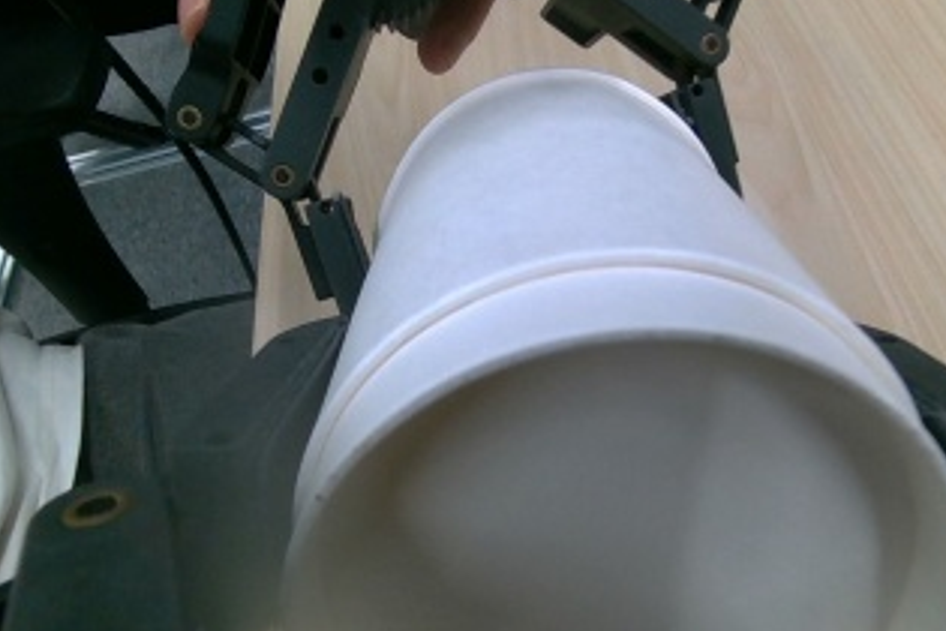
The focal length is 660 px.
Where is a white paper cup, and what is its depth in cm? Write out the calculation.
Position in the image: (629, 485)
Edges: (337, 375), (893, 375)
Apparent size = 893 - 337 = 556 px
Actual size: about 5.4 cm
Distance = focal length * actual size / apparent size = 660 * 5.4 / 556 = 6.4 cm
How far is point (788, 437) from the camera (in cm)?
6.8
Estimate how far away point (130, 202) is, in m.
1.250
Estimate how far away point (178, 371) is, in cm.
36.3
